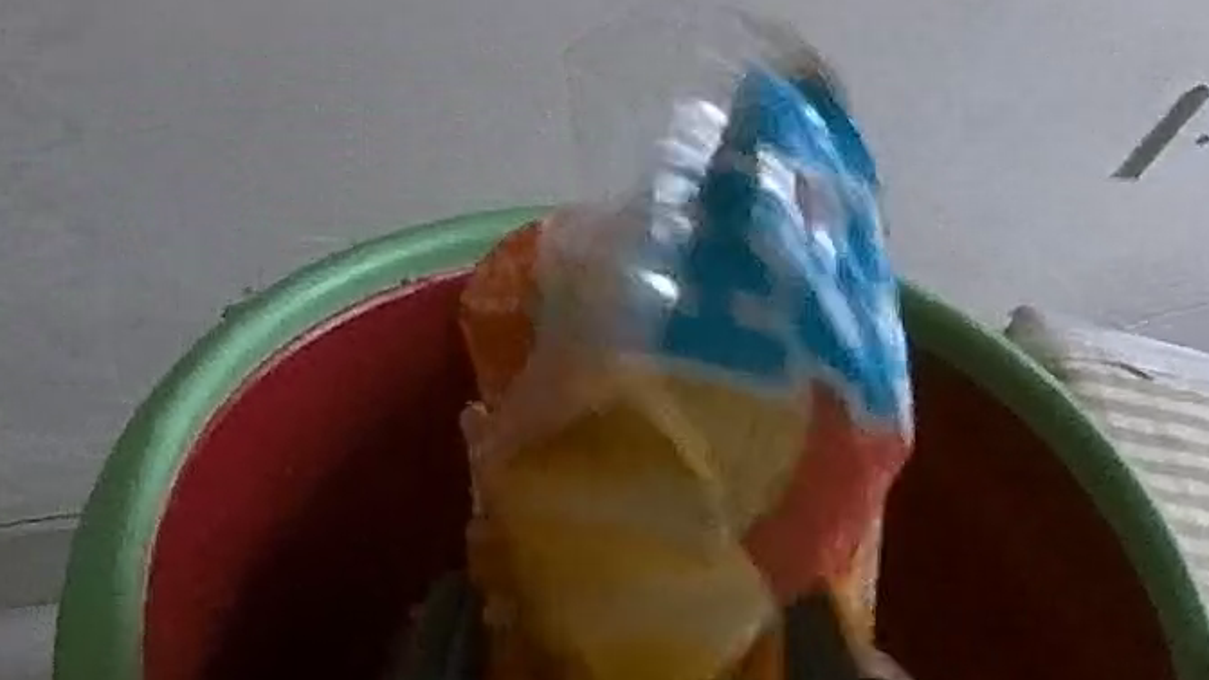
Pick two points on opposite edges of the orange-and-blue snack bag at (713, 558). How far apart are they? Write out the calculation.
True size: about 4.3 cm
Endpoints: (468, 531), (875, 576)
Apparent size = sqrt((875 - 468)^2 + (576 - 531)^2) = 409 px
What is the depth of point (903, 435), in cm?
11.4
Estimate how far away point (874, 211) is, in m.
0.118
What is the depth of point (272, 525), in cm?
25.6
